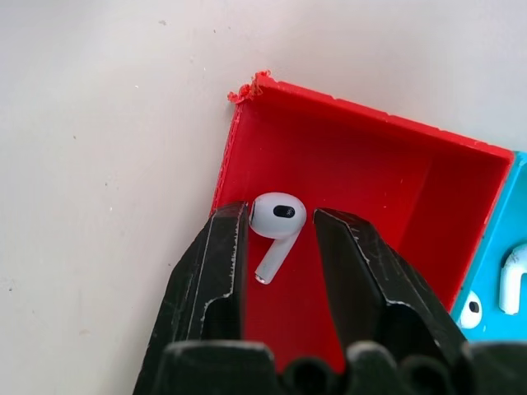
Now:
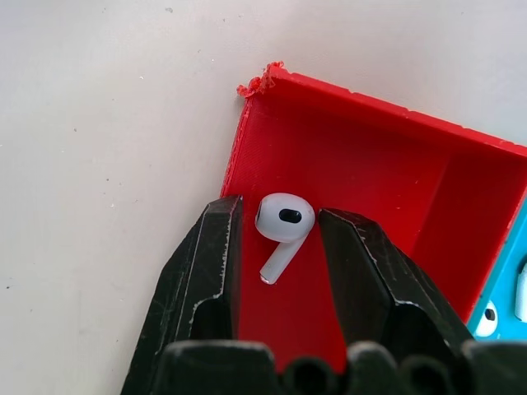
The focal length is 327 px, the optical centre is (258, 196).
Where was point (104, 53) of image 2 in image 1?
[101, 64]
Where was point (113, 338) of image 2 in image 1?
[112, 338]
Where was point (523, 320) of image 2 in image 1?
[506, 312]
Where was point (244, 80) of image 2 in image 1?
[234, 87]
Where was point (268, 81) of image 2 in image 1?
[256, 88]
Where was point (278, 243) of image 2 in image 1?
[273, 241]
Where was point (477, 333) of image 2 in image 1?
[460, 324]
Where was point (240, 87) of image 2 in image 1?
[231, 94]
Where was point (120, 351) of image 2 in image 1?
[120, 350]
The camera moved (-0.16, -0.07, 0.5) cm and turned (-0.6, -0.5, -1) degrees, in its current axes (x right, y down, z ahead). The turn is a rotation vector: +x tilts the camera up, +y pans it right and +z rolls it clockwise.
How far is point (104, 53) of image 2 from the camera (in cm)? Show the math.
In image 1: (101, 64)
Lens distortion: small
Without the rotation = (101, 64) rotated by (0.6, 0.5, 1) degrees = (106, 58)
Disparity in y = 58 - 53 = 5 px, too small to triangulate
Depth ≈ 9.7 cm
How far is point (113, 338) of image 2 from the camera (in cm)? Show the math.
In image 1: (112, 338)
Lens distortion: small
Without the rotation = (112, 338) rotated by (0.6, 0.5, 1) degrees = (114, 331)
Disparity in y = 331 - 338 = -7 px, too small to triangulate
Depth ≈ 11.7 cm
